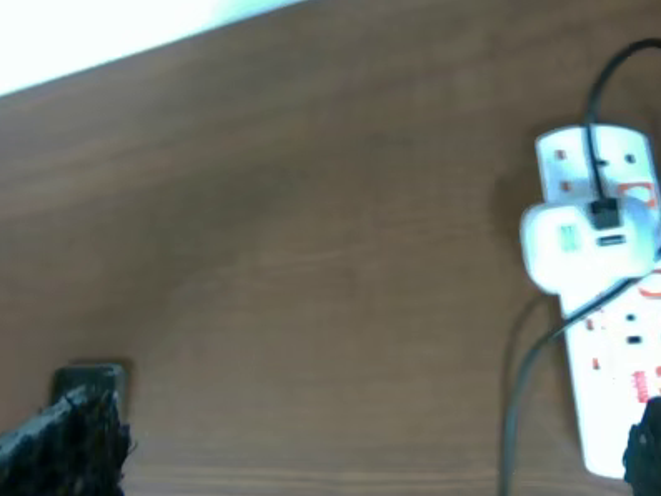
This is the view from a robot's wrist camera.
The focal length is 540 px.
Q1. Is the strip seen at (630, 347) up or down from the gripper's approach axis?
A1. down

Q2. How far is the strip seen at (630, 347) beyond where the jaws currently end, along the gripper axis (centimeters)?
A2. 17.6

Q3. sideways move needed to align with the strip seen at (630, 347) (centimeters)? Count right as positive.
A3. 13.8

